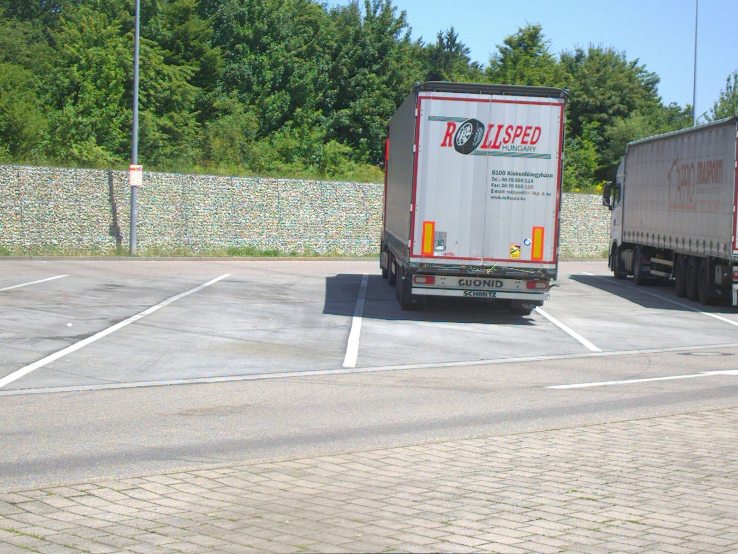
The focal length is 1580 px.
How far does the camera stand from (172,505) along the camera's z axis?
317 inches

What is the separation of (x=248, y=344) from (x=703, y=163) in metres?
18.1

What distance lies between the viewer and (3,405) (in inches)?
561

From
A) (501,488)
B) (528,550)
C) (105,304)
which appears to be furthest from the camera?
(105,304)

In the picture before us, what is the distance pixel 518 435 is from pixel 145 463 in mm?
3026

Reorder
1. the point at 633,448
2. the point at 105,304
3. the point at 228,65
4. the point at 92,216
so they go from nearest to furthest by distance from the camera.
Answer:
the point at 633,448
the point at 105,304
the point at 92,216
the point at 228,65

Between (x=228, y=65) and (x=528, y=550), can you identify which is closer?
(x=528, y=550)

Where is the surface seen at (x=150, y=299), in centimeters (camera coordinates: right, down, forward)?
(-397, 41, 2881)

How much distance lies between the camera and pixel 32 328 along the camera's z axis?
22.4 meters

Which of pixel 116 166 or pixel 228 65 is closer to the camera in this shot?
pixel 116 166

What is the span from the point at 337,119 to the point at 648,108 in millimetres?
18901

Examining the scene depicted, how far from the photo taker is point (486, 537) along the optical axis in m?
7.58

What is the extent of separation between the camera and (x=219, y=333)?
22650 mm

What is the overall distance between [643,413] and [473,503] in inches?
230

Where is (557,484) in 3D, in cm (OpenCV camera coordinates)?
(110, 120, 920)

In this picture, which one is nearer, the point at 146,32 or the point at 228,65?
the point at 146,32

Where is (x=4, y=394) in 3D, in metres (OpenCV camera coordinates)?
(-3.50, 1.12, 15.21)

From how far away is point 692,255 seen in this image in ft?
125

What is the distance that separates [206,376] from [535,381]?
11.9ft

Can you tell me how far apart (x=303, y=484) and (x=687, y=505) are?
2.12 meters

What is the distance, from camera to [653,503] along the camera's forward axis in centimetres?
865

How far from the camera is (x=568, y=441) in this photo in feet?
35.8

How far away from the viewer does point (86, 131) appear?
50407 mm
